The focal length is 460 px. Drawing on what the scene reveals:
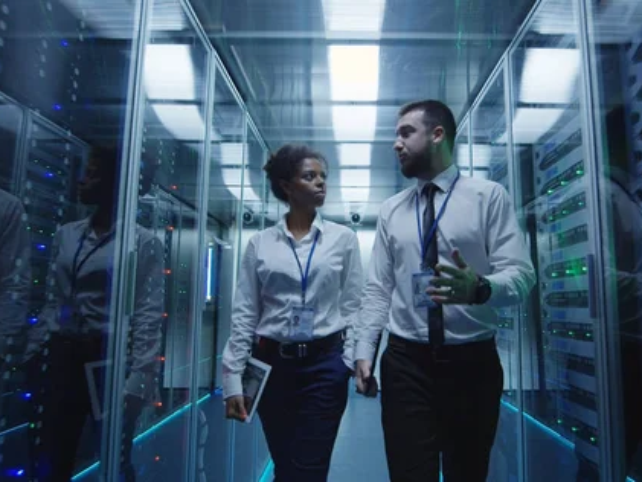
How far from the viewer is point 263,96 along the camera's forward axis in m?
3.68

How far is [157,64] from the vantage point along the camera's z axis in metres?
2.08

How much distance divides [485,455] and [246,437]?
2233 mm

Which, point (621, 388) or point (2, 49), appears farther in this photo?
point (621, 388)

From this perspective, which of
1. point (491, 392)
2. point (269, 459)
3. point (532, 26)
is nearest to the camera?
point (491, 392)

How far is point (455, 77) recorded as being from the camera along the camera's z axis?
11.1 feet

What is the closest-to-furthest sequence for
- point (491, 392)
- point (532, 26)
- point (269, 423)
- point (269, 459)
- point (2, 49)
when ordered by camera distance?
point (2, 49), point (491, 392), point (269, 423), point (532, 26), point (269, 459)

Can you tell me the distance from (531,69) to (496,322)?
5.53 ft

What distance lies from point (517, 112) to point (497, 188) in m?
1.32

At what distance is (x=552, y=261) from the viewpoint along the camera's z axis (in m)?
2.39

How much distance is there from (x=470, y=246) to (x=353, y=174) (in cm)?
490

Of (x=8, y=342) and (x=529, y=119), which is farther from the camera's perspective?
(x=529, y=119)

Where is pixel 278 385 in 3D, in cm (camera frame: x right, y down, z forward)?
(-16, 56, 180)

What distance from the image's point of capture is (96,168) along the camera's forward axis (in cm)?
163

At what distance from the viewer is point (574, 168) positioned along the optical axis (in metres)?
2.10

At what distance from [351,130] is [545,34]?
251cm

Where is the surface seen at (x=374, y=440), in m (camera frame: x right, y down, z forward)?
(0.49, 1.82, 4.16)

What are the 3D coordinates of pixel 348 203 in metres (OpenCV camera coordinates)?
(0.50, -0.67, 8.16)

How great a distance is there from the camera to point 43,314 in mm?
1387

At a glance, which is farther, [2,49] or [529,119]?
[529,119]

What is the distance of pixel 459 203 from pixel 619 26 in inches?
37.1

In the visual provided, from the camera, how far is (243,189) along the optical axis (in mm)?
3400

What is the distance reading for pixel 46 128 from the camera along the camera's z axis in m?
1.41
